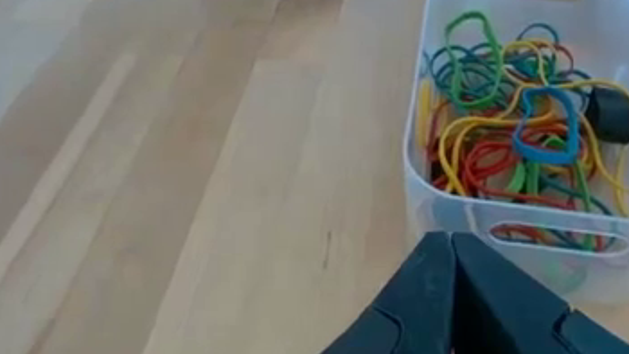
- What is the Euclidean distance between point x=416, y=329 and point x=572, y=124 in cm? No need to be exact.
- 28 cm
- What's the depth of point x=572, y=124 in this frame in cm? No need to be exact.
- 31 cm
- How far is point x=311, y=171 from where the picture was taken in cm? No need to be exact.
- 34 cm
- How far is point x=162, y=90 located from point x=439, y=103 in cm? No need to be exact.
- 18 cm
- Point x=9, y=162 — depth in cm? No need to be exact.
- 35 cm
